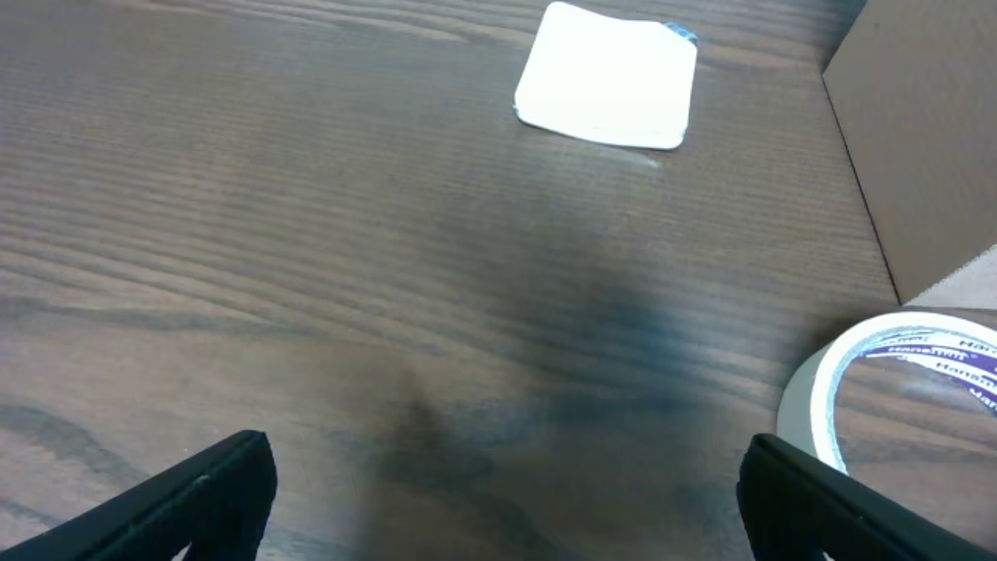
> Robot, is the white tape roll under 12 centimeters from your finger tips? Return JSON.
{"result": false}
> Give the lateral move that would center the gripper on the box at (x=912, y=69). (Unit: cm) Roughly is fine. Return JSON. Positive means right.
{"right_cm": 16}
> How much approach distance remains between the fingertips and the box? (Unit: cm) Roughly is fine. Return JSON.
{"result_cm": 14}
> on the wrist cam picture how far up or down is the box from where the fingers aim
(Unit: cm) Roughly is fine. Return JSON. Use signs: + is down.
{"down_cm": -6}
